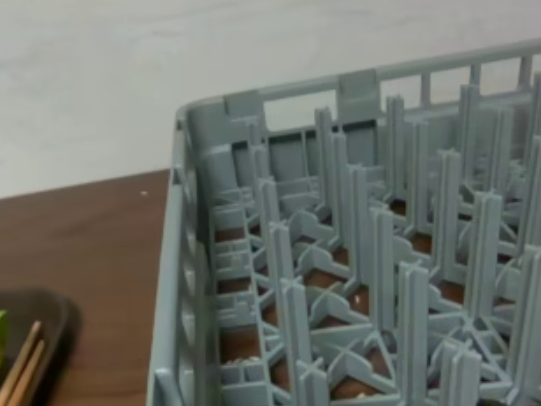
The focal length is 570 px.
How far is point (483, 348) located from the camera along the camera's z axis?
1.056ft

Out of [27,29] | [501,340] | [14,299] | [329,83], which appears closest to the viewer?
[501,340]

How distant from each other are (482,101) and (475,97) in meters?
0.031

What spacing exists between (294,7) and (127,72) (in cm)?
17.0

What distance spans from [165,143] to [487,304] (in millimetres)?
367

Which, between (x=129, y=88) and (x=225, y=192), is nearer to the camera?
(x=225, y=192)

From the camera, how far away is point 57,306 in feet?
1.311

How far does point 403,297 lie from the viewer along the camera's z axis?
26.4 centimetres

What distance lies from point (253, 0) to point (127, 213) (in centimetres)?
23.1

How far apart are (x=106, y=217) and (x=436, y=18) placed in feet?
1.192

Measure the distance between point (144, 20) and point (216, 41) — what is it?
72 mm

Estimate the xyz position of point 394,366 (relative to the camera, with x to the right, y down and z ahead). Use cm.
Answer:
(6.4, 8.6, 30.9)

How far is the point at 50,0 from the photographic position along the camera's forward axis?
1.711 ft

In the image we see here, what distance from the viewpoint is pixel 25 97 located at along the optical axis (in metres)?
0.555

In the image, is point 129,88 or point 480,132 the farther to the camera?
point 129,88

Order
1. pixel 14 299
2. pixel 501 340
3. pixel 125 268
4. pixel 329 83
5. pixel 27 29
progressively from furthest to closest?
1. pixel 27 29
2. pixel 329 83
3. pixel 125 268
4. pixel 14 299
5. pixel 501 340

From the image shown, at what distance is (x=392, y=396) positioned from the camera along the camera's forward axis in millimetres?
283

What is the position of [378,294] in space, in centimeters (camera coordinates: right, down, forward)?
(5.8, 5.1, 32.4)

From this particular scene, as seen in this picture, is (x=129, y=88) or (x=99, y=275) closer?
(x=99, y=275)

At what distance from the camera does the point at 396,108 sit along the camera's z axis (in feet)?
1.527

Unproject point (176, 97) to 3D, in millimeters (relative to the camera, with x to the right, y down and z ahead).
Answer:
(-96, -106, 577)

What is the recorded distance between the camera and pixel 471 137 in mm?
448

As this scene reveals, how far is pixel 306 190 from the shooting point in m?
0.505
